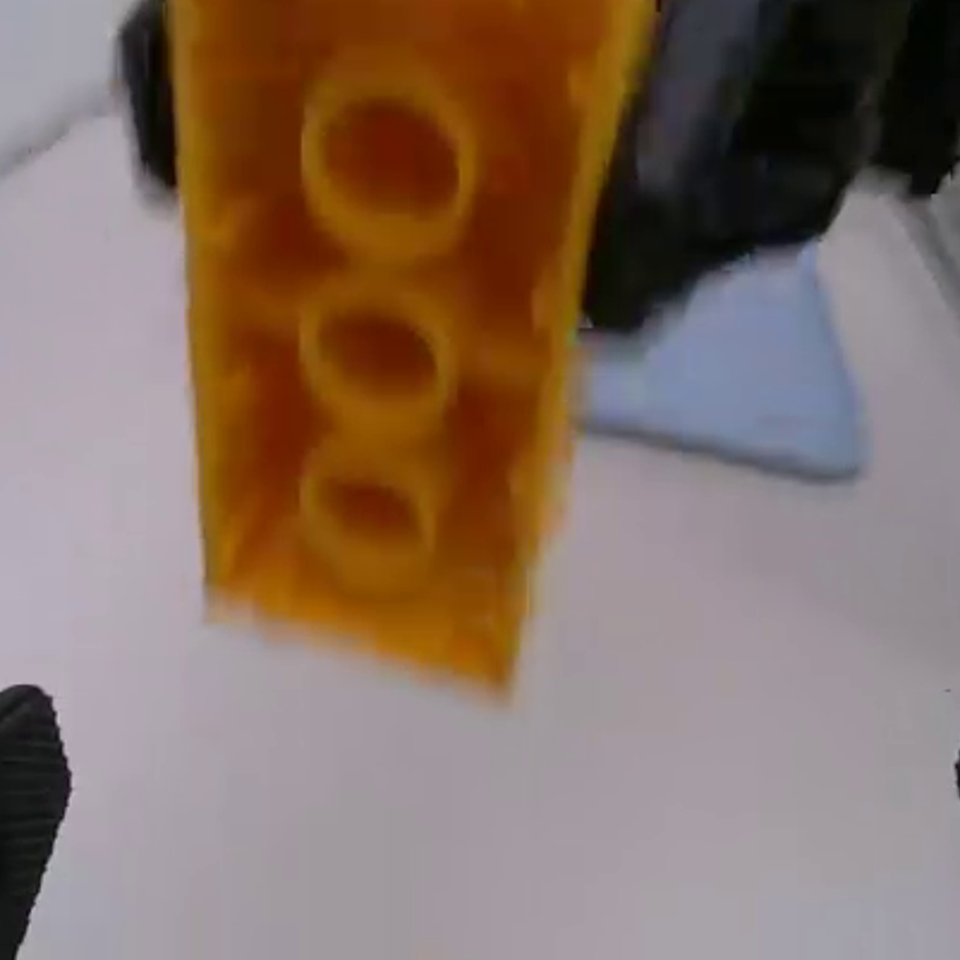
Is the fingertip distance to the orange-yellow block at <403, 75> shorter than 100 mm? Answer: Yep
